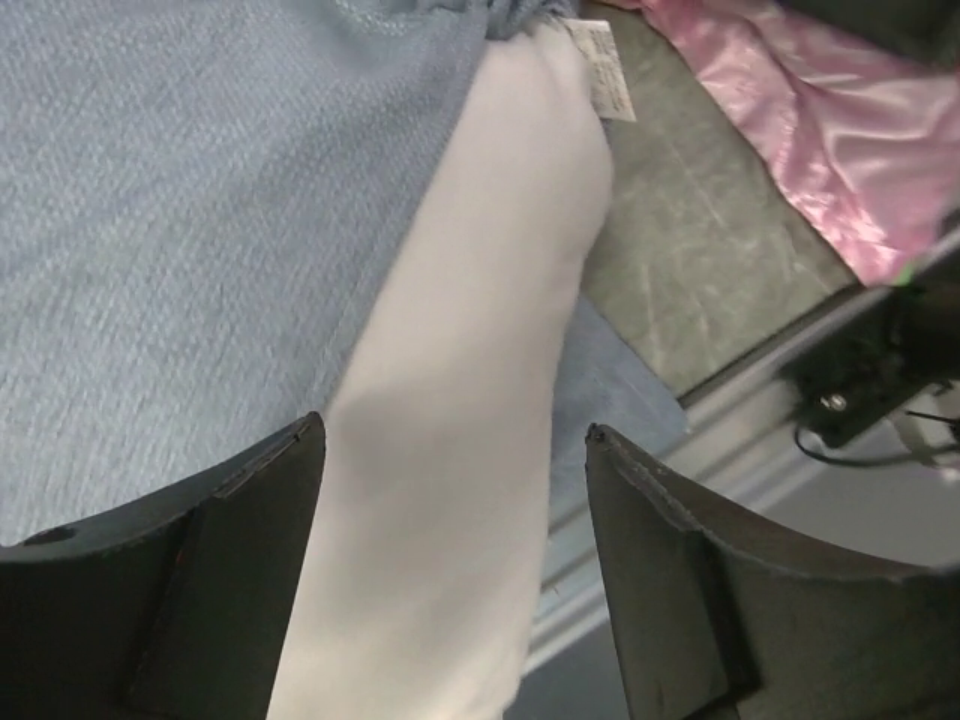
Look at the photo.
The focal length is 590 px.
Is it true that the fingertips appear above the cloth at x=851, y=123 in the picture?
Nope
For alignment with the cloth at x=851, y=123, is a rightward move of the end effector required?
Yep
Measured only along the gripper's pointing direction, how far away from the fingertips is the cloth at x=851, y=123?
Around 258 millimeters
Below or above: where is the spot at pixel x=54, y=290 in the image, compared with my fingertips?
Above
